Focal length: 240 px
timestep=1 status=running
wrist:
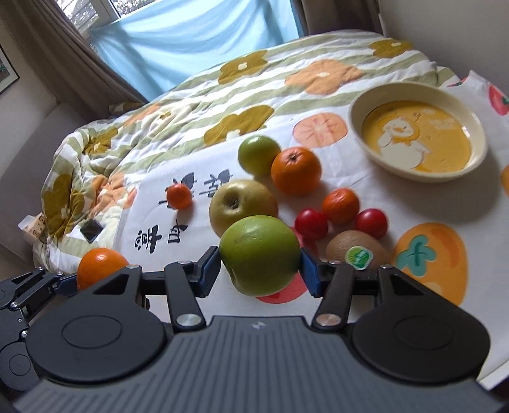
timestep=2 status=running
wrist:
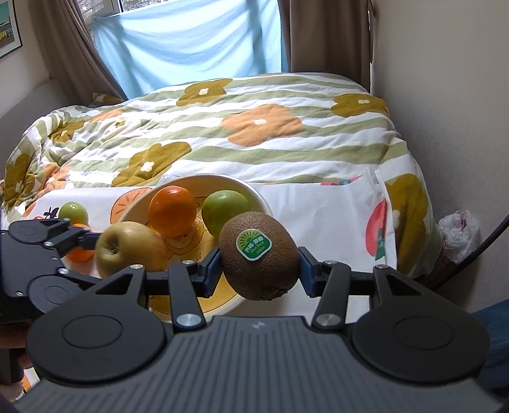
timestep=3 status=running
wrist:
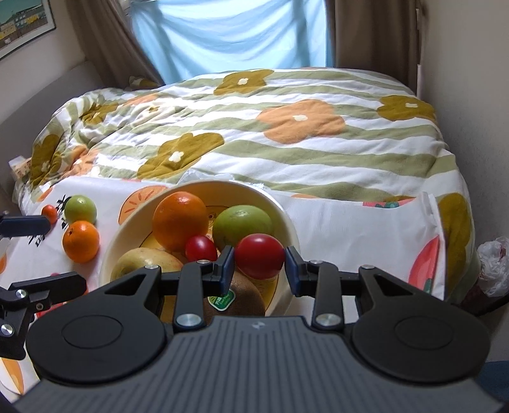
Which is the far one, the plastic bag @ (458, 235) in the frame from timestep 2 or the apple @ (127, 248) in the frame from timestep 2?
the plastic bag
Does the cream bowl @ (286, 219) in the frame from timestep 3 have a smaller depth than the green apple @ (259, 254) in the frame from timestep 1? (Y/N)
N
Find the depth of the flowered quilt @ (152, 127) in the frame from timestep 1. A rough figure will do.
0.99 metres
